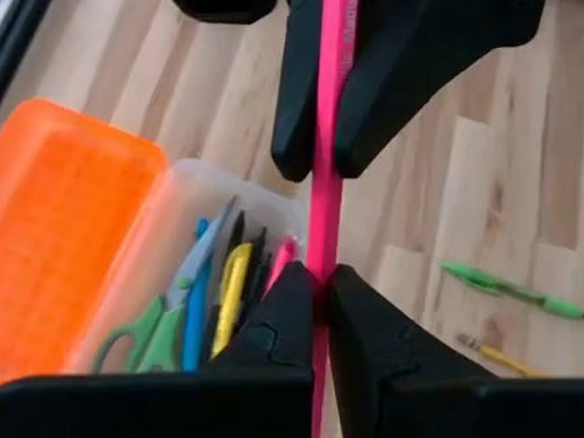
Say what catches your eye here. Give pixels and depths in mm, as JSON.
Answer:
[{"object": "long pink pencil", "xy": [328, 125], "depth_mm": 91}]

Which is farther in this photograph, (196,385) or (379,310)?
(379,310)

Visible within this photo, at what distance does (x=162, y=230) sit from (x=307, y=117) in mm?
295

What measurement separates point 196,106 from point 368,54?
0.336m

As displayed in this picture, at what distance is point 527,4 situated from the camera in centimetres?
11.7

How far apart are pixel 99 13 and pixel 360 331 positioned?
44.6 centimetres

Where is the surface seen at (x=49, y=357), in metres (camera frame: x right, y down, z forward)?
(-0.185, 0.106, 0.334)

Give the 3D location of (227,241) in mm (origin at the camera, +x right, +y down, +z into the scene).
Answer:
(-53, 19, 366)

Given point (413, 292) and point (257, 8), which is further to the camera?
point (413, 292)

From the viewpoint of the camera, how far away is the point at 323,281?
98 mm

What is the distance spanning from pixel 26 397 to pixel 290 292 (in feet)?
0.190

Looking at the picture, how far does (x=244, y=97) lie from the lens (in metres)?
0.409

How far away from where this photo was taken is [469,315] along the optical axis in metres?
0.385

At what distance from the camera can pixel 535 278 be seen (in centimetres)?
40.0

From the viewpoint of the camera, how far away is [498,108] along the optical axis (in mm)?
438

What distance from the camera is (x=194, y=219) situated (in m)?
0.373

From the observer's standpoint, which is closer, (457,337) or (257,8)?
(257,8)

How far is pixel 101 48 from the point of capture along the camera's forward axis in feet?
1.327
